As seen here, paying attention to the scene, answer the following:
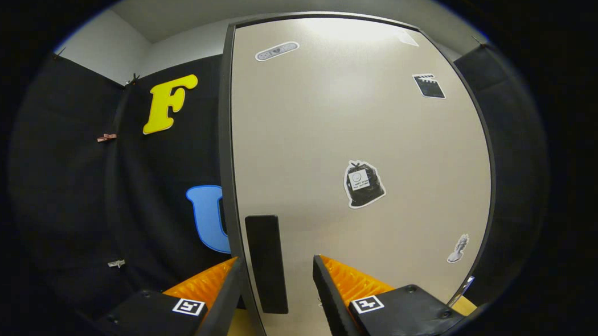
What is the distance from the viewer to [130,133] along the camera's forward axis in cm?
57.9

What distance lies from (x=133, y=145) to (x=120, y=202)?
0.302 meters

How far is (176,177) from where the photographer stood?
0.604m

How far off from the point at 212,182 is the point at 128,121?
59.0 cm

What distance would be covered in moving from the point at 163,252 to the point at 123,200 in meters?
0.323

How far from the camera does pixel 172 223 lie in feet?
1.889

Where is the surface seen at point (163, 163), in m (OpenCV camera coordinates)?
(-0.536, -0.030, 0.601)

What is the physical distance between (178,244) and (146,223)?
180 mm

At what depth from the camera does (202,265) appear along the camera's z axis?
570 millimetres

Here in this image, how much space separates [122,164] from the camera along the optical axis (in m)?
0.549

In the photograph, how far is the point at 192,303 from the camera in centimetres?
5.5

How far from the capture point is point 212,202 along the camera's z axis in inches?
23.90

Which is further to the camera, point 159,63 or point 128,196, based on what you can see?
point 159,63

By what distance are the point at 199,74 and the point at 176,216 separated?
71.9 centimetres

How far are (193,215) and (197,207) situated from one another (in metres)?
0.041

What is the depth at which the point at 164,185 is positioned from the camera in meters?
0.592

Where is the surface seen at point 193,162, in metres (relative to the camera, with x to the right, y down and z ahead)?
(-0.392, -0.030, 0.622)

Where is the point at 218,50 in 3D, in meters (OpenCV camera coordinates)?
(-0.382, -0.704, 0.708)

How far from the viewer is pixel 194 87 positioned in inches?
25.83
